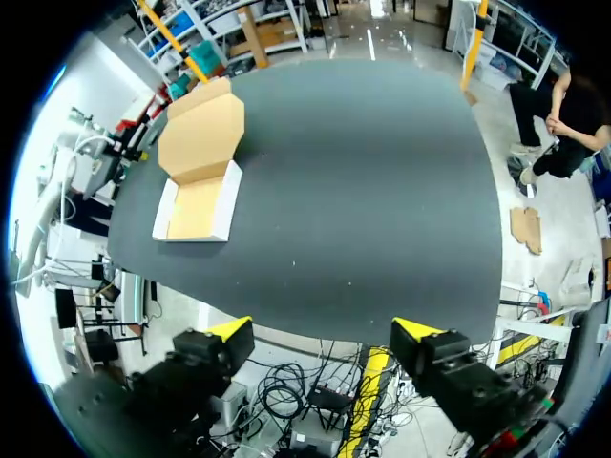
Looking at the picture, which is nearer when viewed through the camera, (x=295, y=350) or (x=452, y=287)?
(x=452, y=287)

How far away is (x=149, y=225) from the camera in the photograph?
1.286 ft

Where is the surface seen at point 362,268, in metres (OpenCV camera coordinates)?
(0.060, 0.034, 0.277)

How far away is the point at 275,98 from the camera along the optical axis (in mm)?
395

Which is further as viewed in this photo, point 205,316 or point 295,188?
point 205,316

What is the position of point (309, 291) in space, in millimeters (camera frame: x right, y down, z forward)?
(-14, 68, 284)

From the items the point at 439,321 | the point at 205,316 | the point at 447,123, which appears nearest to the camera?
the point at 439,321

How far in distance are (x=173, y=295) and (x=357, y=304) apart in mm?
1550

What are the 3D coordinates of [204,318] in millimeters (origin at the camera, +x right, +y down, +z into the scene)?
(-770, 493, 1120)

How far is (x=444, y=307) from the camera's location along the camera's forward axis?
242 millimetres

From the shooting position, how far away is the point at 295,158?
0.337 metres

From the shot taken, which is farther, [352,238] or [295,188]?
[295,188]

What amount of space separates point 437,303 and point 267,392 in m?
1.016

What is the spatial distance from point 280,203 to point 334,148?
0.139 m

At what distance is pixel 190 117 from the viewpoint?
0.946 feet

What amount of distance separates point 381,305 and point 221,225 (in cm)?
28.3

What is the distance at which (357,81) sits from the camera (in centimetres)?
36.5

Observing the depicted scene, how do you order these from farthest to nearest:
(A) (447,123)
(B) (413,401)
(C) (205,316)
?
(C) (205,316) > (B) (413,401) > (A) (447,123)

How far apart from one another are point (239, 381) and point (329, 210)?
1.138 metres

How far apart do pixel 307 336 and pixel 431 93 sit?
1.922ft

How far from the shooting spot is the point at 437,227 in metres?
0.267

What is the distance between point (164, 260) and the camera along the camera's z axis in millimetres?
354

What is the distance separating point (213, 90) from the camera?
26.0cm
